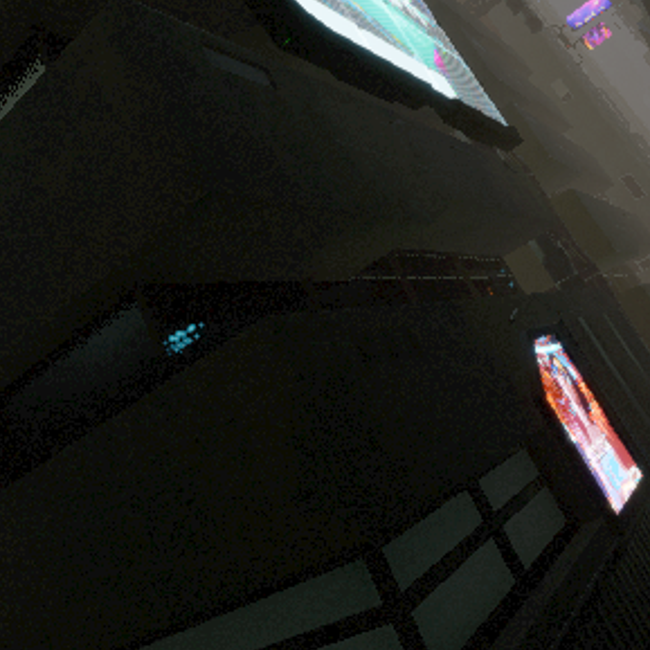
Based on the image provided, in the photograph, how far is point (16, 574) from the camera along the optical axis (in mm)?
6318

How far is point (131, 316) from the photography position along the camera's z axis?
6189mm

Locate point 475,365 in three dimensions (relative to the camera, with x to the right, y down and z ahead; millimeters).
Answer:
(1428, 330, 7496)

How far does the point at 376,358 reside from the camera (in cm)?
599

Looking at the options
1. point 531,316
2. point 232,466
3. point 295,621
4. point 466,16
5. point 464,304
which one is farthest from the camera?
point 466,16

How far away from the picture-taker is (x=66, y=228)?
19.2 ft

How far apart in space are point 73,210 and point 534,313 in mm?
6629

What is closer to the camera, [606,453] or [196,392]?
[196,392]

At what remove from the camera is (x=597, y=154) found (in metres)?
37.1

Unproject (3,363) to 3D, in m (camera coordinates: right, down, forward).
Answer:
(-2.95, 0.34, 6.42)

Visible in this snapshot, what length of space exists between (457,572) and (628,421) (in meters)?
5.75

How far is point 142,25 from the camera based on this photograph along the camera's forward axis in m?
5.50

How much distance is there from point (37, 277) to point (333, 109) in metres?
4.00

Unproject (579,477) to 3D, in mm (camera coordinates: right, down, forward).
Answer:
(2523, 1464, 8148)

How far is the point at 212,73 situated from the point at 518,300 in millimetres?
5535

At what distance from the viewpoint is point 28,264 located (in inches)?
240

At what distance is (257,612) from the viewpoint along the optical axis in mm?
5705

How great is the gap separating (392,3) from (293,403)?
10.8 m

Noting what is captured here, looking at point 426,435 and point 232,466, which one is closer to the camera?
point 232,466

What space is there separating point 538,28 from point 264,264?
2694 cm

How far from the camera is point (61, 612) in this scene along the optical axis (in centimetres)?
604

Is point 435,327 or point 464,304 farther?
point 464,304

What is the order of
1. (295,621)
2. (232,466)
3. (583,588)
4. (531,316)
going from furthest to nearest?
1. (531,316)
2. (583,588)
3. (295,621)
4. (232,466)
